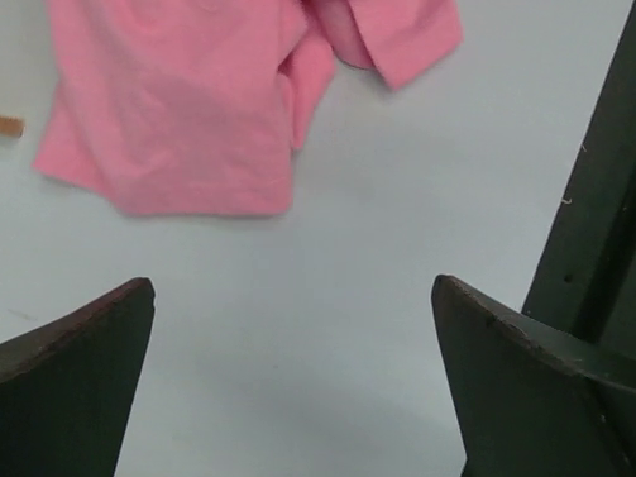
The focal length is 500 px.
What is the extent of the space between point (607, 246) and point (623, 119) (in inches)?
2.64

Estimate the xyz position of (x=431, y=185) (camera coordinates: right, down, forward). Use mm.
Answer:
(64, -30, 281)

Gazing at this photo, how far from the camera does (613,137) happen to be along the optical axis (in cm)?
26.4

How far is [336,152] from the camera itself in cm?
28.8

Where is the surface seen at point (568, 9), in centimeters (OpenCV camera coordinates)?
(13.0, -11.9, 25.8)

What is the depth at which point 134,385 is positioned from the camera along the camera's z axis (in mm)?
130

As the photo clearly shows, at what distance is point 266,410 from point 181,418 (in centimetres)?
6.0

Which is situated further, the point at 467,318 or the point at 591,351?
the point at 467,318

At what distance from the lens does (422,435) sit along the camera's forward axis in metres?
0.299

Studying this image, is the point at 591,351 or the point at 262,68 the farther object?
the point at 262,68

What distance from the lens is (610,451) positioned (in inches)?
2.70

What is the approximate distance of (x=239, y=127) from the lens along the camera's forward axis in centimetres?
25.9

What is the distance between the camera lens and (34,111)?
12.73 inches

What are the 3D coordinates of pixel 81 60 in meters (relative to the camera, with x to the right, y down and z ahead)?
(-0.140, -0.105, 0.282)

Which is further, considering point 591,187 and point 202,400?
point 202,400

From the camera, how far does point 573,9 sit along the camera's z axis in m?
0.258

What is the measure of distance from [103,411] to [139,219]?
22.4 cm

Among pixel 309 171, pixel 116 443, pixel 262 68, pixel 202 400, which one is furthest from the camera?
pixel 202 400

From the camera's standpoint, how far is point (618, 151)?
26.4 centimetres

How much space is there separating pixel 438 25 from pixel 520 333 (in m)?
0.203

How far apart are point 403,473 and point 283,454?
0.075 metres

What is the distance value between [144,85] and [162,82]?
0.011m

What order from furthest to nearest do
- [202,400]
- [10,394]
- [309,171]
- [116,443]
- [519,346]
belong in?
[202,400], [309,171], [116,443], [519,346], [10,394]
